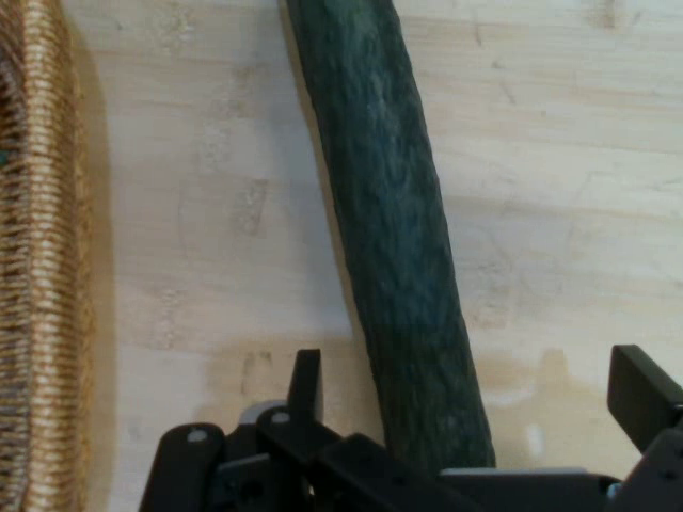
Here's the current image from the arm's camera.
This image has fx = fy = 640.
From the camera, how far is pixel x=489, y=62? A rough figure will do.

24 cm

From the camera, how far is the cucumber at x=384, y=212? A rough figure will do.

20 cm

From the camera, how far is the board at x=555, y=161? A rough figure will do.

24 cm

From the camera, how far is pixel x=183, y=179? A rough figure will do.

25 cm

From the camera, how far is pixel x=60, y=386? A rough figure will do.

21 cm

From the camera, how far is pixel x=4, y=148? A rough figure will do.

24 cm

